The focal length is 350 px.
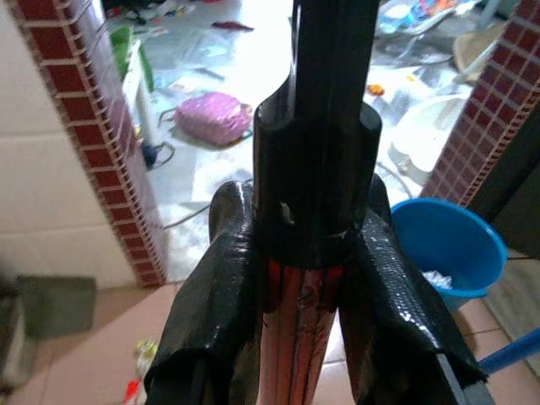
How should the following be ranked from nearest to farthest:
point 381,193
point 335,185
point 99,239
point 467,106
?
point 335,185 < point 381,193 < point 99,239 < point 467,106

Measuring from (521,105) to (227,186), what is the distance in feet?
2.97

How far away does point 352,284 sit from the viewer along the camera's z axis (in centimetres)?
7.0

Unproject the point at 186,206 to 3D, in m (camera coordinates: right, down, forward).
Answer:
(-0.278, 0.017, 1.135)

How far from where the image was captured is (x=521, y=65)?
75.9 cm

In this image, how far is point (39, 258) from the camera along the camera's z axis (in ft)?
2.67

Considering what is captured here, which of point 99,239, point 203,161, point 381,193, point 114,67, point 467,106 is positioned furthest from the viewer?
point 203,161

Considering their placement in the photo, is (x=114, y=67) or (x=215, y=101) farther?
(x=215, y=101)

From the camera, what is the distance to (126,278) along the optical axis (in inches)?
35.94

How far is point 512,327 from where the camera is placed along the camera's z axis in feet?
2.91

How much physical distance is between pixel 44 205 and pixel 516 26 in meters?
1.08

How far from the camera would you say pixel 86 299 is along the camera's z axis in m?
0.89

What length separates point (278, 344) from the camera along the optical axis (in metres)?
0.09

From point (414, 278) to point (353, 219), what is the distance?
0.050 feet

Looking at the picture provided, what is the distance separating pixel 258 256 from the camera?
7.1 cm

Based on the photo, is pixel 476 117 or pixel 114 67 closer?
pixel 114 67

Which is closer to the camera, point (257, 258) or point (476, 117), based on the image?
point (257, 258)

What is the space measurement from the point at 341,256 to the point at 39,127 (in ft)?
2.11

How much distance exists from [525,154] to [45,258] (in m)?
1.19

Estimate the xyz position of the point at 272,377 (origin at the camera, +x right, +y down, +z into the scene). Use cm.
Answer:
(0.0, 5.4, 10.5)

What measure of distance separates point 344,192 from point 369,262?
14 millimetres

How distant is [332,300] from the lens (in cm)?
7.9

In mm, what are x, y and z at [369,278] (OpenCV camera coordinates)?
(18, 14, 62)
